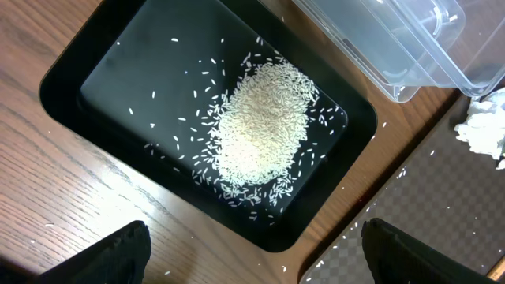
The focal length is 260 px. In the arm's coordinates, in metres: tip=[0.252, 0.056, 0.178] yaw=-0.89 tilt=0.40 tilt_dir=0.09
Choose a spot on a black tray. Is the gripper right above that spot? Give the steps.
Black tray: pixel (121, 61)
Spot straight below the gripper: (213, 153)
Error right in the picture: about -0.086 m
Error up in the picture: about 0.091 m
Picture right, in the arm's axes = (cos(yaw), sin(yaw)) = (cos(-0.89), sin(-0.89)) = (0.629, -0.777)
Picture up, in the arm's axes = (-sin(yaw), cos(yaw)) = (0.777, 0.629)
Move = error right * picture right + error up * picture up = -0.086 * (0.629, -0.777) + 0.091 * (0.777, 0.629) = (0.017, 0.124) m
Goal = tip + move = (0.252, 0.056) + (0.017, 0.124) = (0.269, 0.180) m
Distance to move = sqrt(0.017^2 + 0.124^2) = 0.125 m
Lined up (within 0.02 m)? 0.125 >= 0.02, so no
